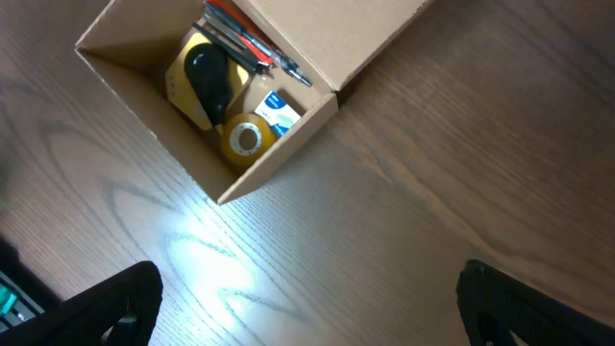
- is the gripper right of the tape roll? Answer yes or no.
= yes
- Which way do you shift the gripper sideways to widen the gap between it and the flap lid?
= left
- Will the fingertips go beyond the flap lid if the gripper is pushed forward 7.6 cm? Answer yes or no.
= no
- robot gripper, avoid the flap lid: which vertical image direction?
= down
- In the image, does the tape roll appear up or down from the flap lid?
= down
